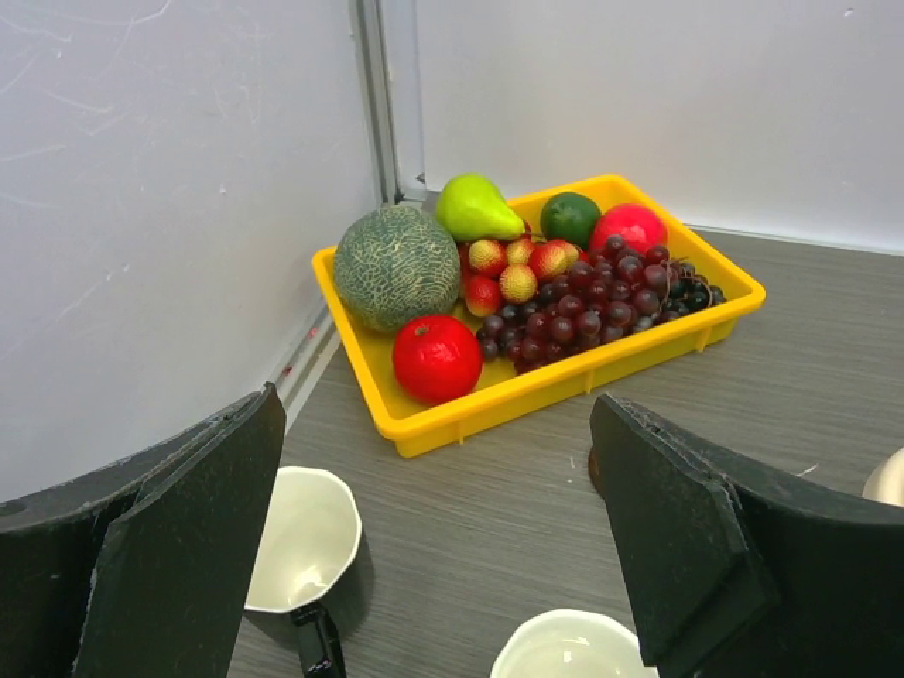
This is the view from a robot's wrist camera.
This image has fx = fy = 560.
### Horizontal alignment with the dark mug @ column 312, row 578 requires moving which way, left or right? Reply in plain English.
Confirmed: left.

### How much more must the gripper move forward for its fingers to be level with the dark mug @ column 312, row 578? Reply in plain English.
Still 0.034 metres.

